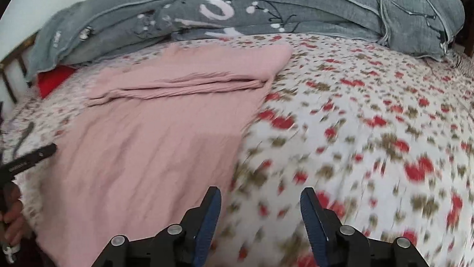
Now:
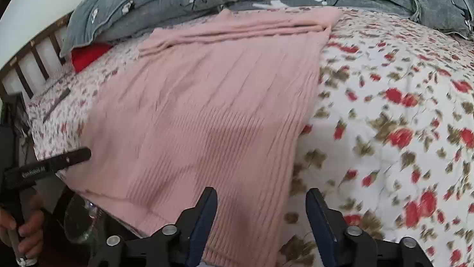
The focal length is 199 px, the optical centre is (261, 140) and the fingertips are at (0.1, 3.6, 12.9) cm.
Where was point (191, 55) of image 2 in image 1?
[129, 115]
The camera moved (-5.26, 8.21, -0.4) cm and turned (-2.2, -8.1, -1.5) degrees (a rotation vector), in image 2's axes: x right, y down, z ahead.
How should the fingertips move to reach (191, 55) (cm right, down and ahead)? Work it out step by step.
In image 1: (129, 115)
Lens distortion: too large to triangulate
Depth ≈ 25.8 cm
Right of the camera ≈ -10.2 cm
Down from the camera ≈ -12.5 cm
From the fingertips = (right, down, depth) - fingertips = (-10.2, -12.5, 25.8) - (0.1, 3.6, 12.9) = (-10.3, -16.1, 12.9) cm
Between the fingers? no
